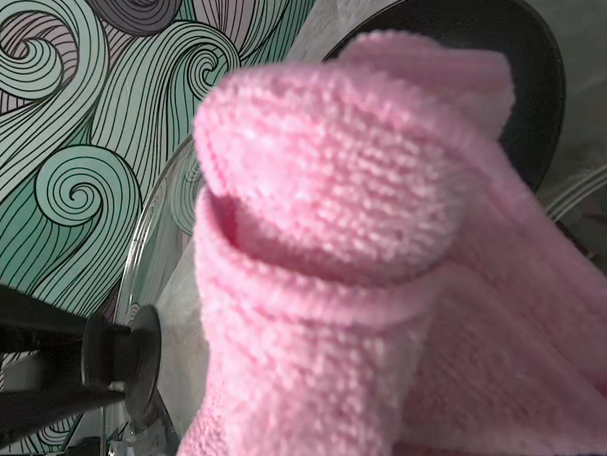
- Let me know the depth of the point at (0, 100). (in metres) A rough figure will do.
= 0.55
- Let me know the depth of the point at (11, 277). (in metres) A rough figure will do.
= 0.65
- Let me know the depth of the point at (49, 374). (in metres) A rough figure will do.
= 0.22
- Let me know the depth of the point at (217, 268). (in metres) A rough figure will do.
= 0.06
